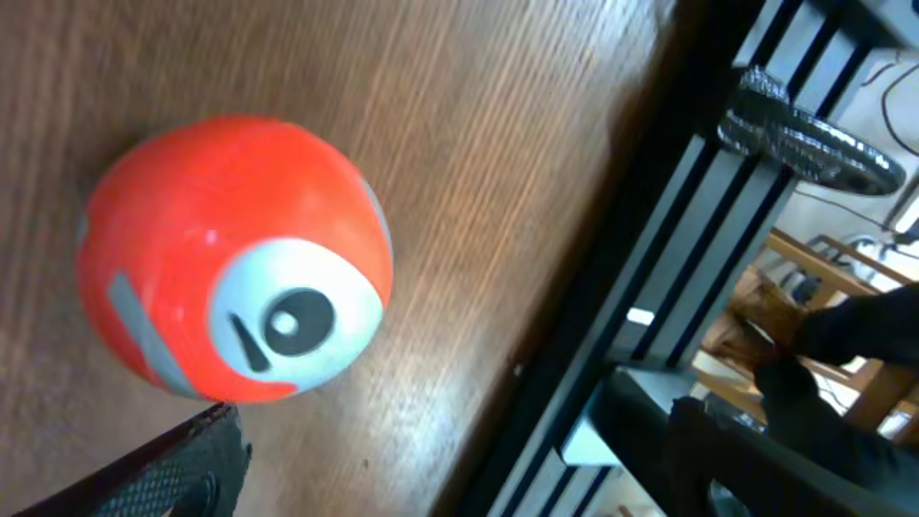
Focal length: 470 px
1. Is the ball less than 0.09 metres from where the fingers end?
yes
